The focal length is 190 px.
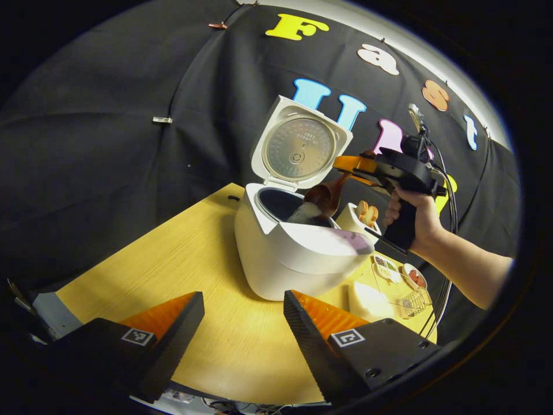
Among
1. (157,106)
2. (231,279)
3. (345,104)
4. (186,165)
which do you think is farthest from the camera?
(186,165)

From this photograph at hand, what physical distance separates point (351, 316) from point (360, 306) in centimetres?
35.5

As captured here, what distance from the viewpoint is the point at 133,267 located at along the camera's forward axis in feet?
0.824

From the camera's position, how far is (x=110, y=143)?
430 mm

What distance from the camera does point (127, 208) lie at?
0.647 meters

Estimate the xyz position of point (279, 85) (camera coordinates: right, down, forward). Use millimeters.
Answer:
(44, -612, 654)

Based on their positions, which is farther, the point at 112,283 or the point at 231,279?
the point at 231,279

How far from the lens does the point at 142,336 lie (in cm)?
5.2

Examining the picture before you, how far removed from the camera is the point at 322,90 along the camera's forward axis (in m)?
0.649

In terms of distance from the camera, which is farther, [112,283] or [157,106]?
[157,106]

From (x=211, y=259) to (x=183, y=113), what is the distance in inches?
28.69

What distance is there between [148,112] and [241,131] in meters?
0.413

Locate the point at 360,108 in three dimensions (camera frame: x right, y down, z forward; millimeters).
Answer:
(408, -497, 659)

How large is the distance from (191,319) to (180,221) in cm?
38.8

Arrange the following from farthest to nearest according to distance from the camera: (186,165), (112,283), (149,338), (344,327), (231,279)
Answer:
(186,165) > (231,279) > (112,283) > (344,327) > (149,338)

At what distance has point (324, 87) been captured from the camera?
0.640 m

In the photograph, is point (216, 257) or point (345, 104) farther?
point (345, 104)

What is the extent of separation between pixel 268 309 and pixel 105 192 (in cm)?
75.2

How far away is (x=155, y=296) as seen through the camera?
0.744ft

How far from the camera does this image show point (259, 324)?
272 millimetres

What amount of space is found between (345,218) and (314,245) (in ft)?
1.364

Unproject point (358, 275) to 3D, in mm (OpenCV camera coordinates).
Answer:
(296, 259, 556)

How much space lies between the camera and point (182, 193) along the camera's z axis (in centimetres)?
82.5
